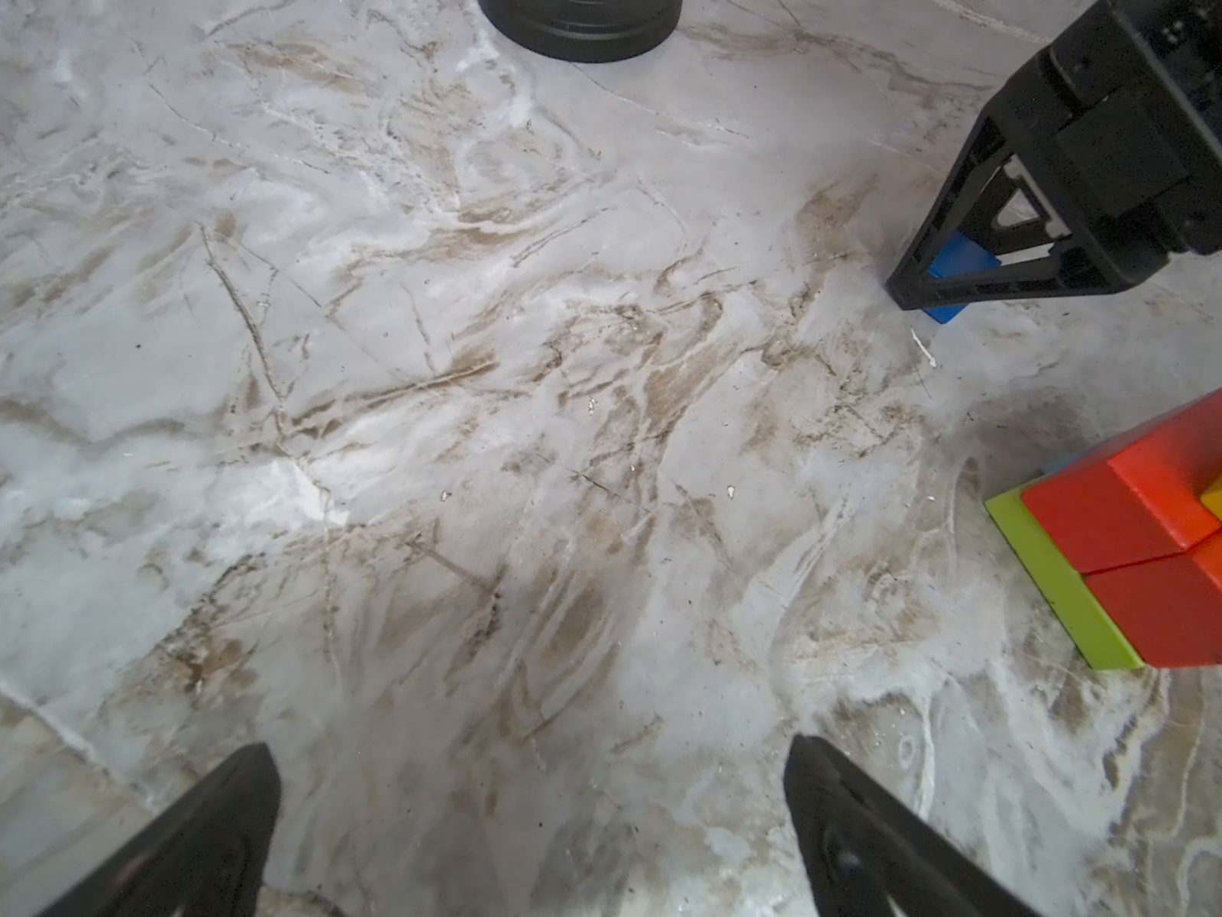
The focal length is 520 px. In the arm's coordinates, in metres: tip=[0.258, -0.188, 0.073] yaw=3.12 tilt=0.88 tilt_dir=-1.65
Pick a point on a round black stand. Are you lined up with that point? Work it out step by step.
Round black stand: at (567, 30)
Spot straight below the gripper: (515, 759)
Offset right in the image ≈ 0.022 m
Offset up in the image ≈ 0.312 m
Image right, in the arm's axes = (cos(yaw), sin(yaw)) = (cos(3.12), sin(3.12)) = (-1.000, 0.022)
Image up, in the arm's axes = (-sin(yaw), cos(yaw)) = (-0.022, -1.000)
Move = offset right · image right + offset up · image up = 0.022 · (-1.000, 0.022) + 0.312 · (-0.022, -1.000) = (-0.029, -0.312) m
New position = tip + move = (0.258, -0.188) + (-0.029, -0.312) = (0.229, -0.500) m
Length of the move = √((-0.029)² + (-0.312)²) = 0.313 m
Lined up (within 0.02 m)? 0.313 ≥ 0.02, so no
